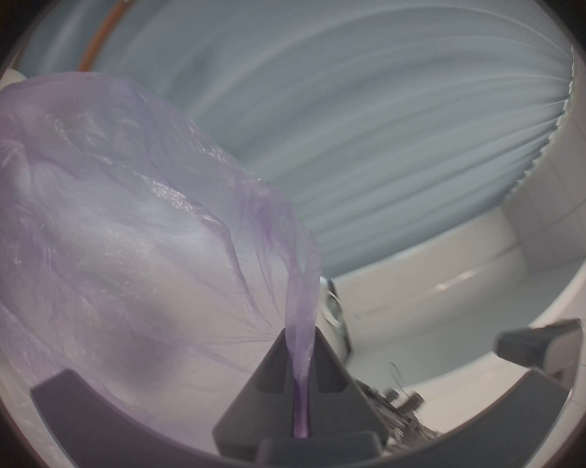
Of pixel x=384, y=295 and pixel x=277, y=112, the camera is closer to pixel x=277, y=112.
Between pixel x=363, y=361 and pixel x=357, y=278, the more distant from the lens is pixel x=357, y=278.
The camera sees pixel x=378, y=373 at a depth of 3.6 feet.
Pixel x=374, y=305 has a depth from the camera of 6.1 feet.
Pixel x=357, y=278 and pixel x=374, y=305 are 1.3 feet apart.
Straight-line distance, pixel x=378, y=373 to pixel x=363, y=361: 1.2 feet.
A string stretched from pixel x=277, y=112 to pixel x=384, y=295 would measure 7.1 feet.
